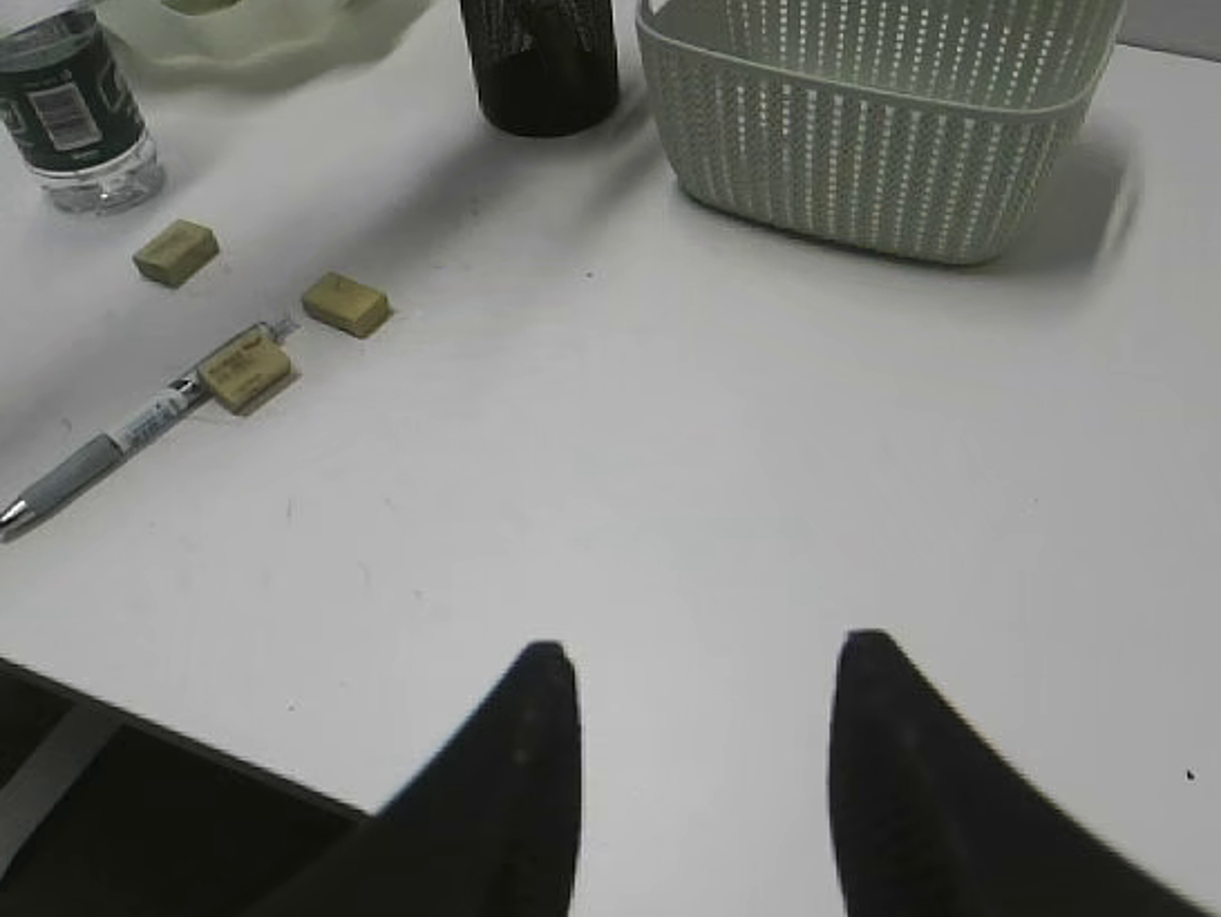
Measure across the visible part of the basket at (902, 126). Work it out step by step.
True span ≈ 18.5 cm
Opposite edges: (660, 130), (1076, 130)
Span in the image = 1076 - 660 = 416 px
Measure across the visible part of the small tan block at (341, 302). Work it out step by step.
True span ≈ 3.6 cm
Opposite edges: (310, 290), (382, 319)
Span in the image = sqrt((382 - 310)^2 + (319 - 290)^2) = 78 px
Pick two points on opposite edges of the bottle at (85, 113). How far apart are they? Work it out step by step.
True span ≈ 5.7 cm
Opposite edges: (15, 144), (130, 94)
Span in the image = sqrt((130 - 15)^2 + (144 - 94)^2) = 125 px
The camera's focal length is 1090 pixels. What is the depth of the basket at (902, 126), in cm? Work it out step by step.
Depth = focal length * true span / span in the image = 1090 * 18.5 / 416 = 48.5 cm
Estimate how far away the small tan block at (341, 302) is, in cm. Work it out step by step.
Depth = focal length * true span / span in the image = 1090 * 3.6 / 78 = 50.3 cm
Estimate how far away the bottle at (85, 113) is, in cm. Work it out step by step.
Depth = focal length * true span / span in the image = 1090 * 5.7 / 125 = 49.7 cm
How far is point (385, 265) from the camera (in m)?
0.52
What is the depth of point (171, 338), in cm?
49.0
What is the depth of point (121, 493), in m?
0.43
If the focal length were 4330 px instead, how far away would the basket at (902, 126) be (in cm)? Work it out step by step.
Depth = focal length * true span / span in the image = 4330 * 18.5 / 416 = 192.6 cm
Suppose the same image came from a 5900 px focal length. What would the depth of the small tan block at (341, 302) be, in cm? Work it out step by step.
Depth = focal length * true span / span in the image = 5900 * 3.6 / 78 = 272.3 cm
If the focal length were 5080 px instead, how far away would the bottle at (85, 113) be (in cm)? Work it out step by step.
Depth = focal length * true span / span in the image = 5080 * 5.7 / 125 = 231.6 cm
